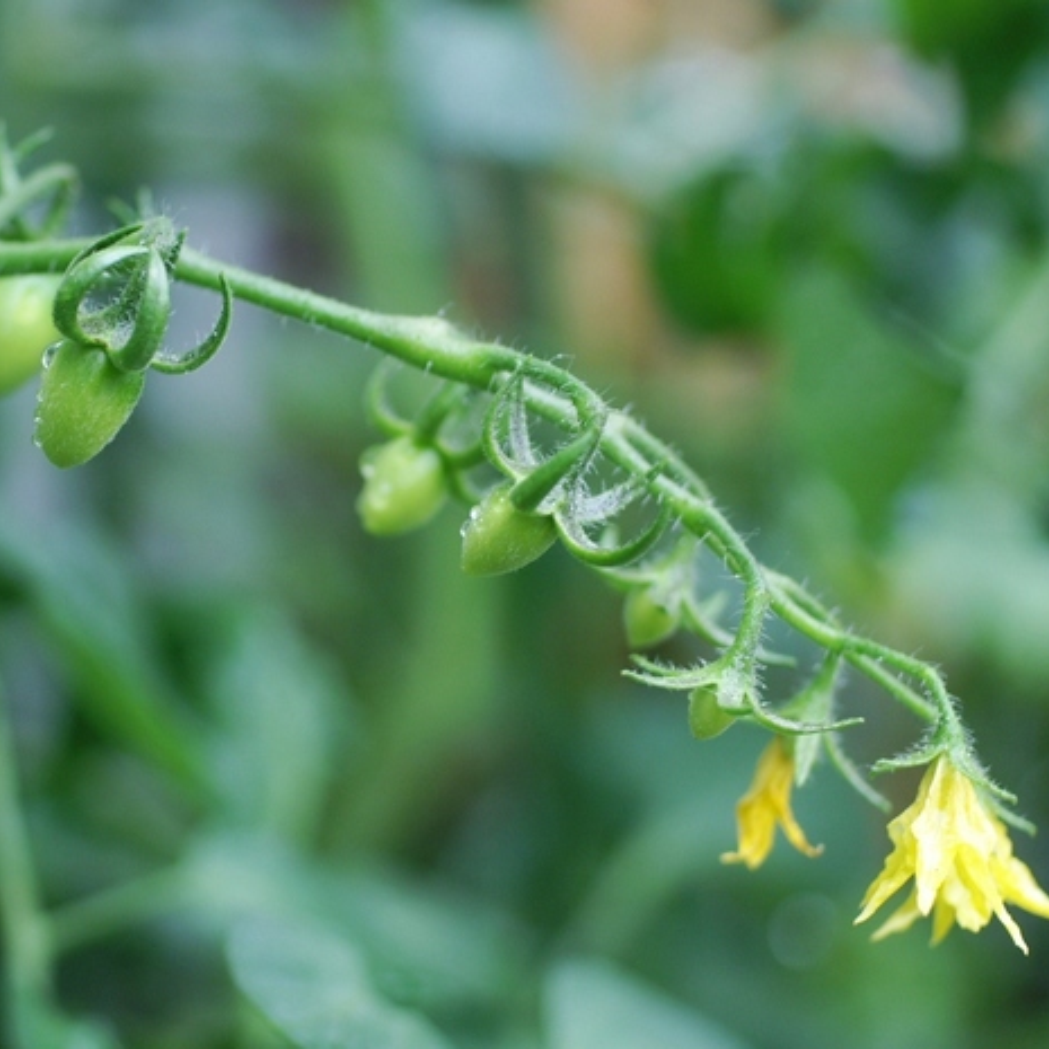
### What's the distance to the wilting yellow blossom at pixel 768,808 from the camera position? A rough figure will do. Reply in plain English.
The depth of the wilting yellow blossom at pixel 768,808 is 25 cm.

### What is the depth value of the spot at pixel 664,607? A rough figure will do. Reply in plain English.
The camera is separated from the spot at pixel 664,607 by 25 cm.

### I'm wondering how far the spot at pixel 664,607 is from the wilting yellow blossom at pixel 768,808. A rough figure will do. Reply in plain English.
The real-world distance between the wilting yellow blossom at pixel 768,808 and the spot at pixel 664,607 is approximately 2 cm.

